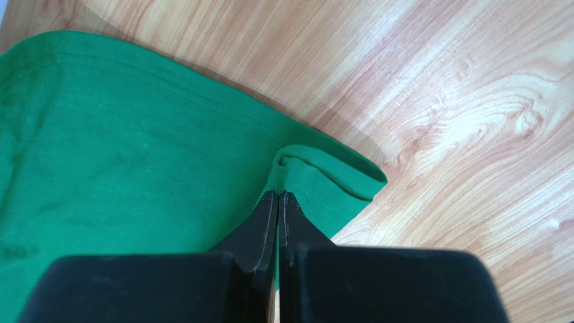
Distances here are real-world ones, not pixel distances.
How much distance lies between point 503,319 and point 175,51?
19.7cm

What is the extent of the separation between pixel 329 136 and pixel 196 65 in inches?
3.73

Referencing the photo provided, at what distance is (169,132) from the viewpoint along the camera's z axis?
209mm

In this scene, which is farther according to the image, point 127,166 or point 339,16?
point 127,166

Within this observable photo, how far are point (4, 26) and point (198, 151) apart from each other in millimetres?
143

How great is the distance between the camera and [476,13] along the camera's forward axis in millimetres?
162

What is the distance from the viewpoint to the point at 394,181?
0.209 metres

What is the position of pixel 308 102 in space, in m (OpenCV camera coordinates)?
(0.013, -0.036, 0.191)

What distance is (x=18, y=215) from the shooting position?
249 millimetres

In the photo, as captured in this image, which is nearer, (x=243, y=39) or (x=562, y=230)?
(x=243, y=39)

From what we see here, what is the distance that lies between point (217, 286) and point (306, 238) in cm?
5.7

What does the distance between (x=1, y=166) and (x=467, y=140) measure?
1.105 feet

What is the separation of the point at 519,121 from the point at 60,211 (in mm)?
339

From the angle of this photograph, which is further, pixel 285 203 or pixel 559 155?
pixel 559 155

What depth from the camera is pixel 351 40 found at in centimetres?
17.3

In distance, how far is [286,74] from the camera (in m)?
0.185

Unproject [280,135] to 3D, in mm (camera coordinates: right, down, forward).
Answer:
(-5, -17, 203)

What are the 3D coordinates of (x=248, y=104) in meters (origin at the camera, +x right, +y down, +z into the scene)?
(-0.024, -0.036, 0.194)

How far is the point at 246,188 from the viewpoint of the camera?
0.736 ft

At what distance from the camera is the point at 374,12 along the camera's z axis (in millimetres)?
166

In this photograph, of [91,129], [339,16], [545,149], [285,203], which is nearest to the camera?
[285,203]

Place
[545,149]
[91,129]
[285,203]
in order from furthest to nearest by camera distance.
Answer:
[91,129]
[545,149]
[285,203]

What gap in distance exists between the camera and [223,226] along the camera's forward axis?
241 mm
